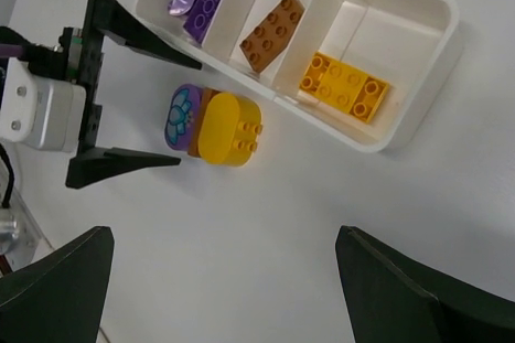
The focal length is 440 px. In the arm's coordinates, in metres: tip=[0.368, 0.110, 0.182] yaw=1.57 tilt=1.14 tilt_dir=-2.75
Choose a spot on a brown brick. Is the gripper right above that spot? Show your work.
Brown brick: at (270, 25)
Where the gripper would land: (405, 235)
Gap right in the image ≈ -0.095 m
Gap up in the image ≈ 0.177 m
Image right, in the arm's axes = (cos(yaw), sin(yaw)) = (cos(1.57), sin(1.57)) = (0.001, 1.000)
Image up, in the arm's axes = (-sin(yaw), cos(yaw)) = (-1.000, 0.001)
Move = gap right × image right + gap up × image up = -0.095 × (0.001, 1.000) + 0.177 × (-1.000, 0.001) = (-0.177, -0.095) m
Goal = tip + move = (0.368, 0.110) + (-0.177, -0.095) = (0.191, 0.015) m
Length of the move = √((-0.177)² + (-0.095)²) = 0.201 m
Lined up (within 0.02 m)? 0.201 ≥ 0.02, so no
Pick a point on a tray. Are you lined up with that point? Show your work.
Tray: at (423, 2)
Where the gripper would land: (405, 235)
Gap right in the image ≈ 0.035 m
Gap up in the image ≈ 0.136 m
Image right, in the arm's axes = (cos(yaw), sin(yaw)) = (cos(1.57), sin(1.57)) = (0.001, 1.000)
Image up, in the arm's axes = (-sin(yaw), cos(yaw)) = (-1.000, 0.001)
Move = gap right × image right + gap up × image up = 0.035 × (0.001, 1.000) + 0.136 × (-1.000, 0.001) = (-0.136, 0.035) m
Goal = tip + move = (0.368, 0.110) + (-0.136, 0.035) = (0.232, 0.145) m
Length of the move = √((-0.136)² + 0.035²) = 0.140 m
Lined up (within 0.02 m)? 0.140 ≥ 0.02, so no
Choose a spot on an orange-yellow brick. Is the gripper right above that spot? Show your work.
Orange-yellow brick: at (345, 84)
Where the gripper would land: (405, 235)
Gap right in the image ≈ -0.029 m
Gap up in the image ≈ 0.108 m
Image right, in the arm's axes = (cos(yaw), sin(yaw)) = (cos(1.57), sin(1.57)) = (0.001, 1.000)
Image up, in the arm's axes = (-sin(yaw), cos(yaw)) = (-1.000, 0.001)
Move = gap right × image right + gap up × image up = -0.029 × (0.001, 1.000) + 0.108 × (-1.000, 0.001) = (-0.108, -0.029) m
Goal = tip + move = (0.368, 0.110) + (-0.108, -0.029) = (0.260, 0.081) m
Length of the move = √((-0.108)² + (-0.029)²) = 0.112 m
Lined up (within 0.02 m)? 0.112 ≥ 0.02, so no
